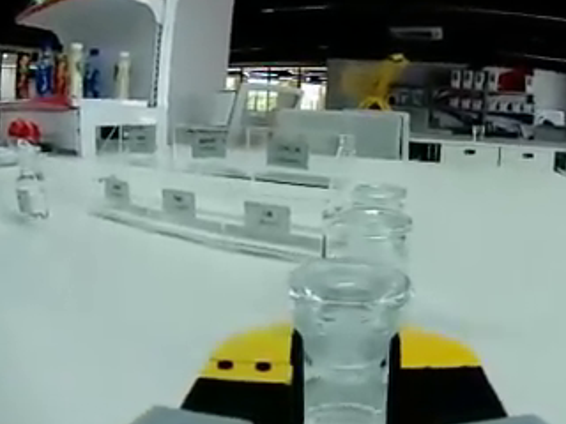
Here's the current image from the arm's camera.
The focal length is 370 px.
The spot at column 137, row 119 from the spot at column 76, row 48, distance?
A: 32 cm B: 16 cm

A: 32 cm

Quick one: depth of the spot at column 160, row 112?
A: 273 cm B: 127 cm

B: 127 cm

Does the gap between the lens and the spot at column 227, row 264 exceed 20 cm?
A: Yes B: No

A: Yes

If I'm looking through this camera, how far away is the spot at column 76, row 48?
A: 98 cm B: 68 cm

A: 98 cm

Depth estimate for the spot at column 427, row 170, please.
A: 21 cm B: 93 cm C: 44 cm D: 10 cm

B: 93 cm

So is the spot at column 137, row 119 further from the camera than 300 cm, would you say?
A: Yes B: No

B: No

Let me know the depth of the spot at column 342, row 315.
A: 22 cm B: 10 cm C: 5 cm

B: 10 cm

